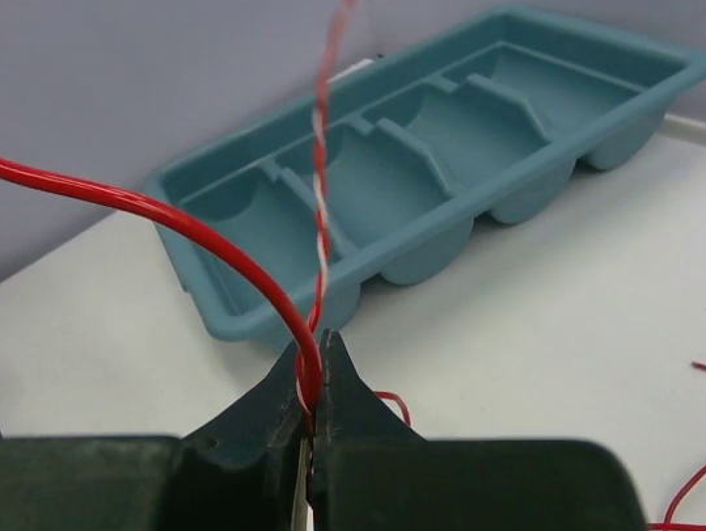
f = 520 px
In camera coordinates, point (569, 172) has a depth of 48.4 cm.
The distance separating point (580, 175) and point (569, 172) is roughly 7.7 cm.
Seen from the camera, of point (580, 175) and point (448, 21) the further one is point (448, 21).
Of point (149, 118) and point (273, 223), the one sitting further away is point (149, 118).
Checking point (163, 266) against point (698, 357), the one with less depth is point (698, 357).
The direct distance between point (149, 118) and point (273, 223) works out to 27.2 cm.
